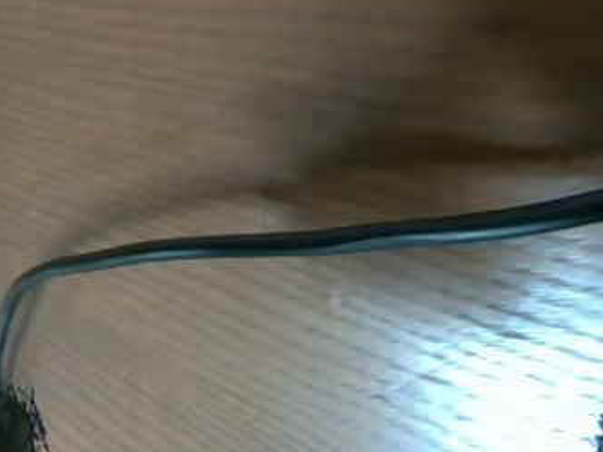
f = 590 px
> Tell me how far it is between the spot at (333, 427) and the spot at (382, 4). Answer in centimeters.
9 cm
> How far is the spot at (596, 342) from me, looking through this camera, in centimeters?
10 cm
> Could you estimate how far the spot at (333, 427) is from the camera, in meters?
0.13 m
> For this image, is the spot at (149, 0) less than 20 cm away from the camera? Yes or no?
yes
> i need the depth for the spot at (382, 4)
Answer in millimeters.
104 mm
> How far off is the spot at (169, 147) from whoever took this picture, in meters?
0.14 m
